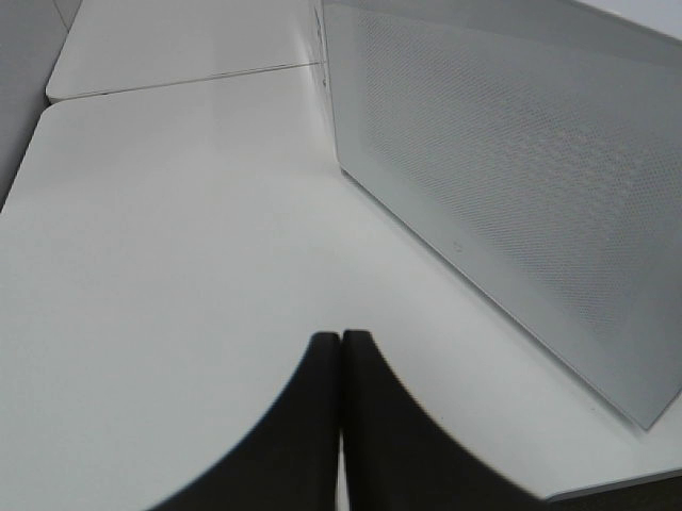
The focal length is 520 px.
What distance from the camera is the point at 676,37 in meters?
0.207

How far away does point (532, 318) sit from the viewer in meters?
0.400

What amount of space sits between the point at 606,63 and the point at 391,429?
0.227 meters

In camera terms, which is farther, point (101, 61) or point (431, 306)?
point (101, 61)

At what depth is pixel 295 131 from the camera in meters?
0.626

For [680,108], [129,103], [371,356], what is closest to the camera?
[371,356]

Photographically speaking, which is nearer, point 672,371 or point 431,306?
point 672,371

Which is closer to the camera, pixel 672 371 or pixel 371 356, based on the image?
pixel 371 356

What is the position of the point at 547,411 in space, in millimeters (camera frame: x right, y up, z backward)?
(147, -126, -374)

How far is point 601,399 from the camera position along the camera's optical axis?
377 millimetres

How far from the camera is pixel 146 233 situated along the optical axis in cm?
52.9

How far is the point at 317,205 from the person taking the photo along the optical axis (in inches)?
21.10

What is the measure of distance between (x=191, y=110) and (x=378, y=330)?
407 millimetres

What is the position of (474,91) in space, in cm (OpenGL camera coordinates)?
(8.4, 8.8, -32.7)

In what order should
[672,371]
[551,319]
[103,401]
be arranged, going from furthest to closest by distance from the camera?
[103,401]
[551,319]
[672,371]

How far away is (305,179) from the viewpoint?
0.565m

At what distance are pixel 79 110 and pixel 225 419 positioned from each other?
501 millimetres

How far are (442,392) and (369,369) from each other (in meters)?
0.315

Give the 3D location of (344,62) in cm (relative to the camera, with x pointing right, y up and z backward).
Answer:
(0.5, 14.6, -45.1)

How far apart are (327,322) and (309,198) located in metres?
0.154

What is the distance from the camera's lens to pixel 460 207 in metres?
0.403

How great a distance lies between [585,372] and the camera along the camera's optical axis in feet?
1.231

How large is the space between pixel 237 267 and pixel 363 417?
0.418m
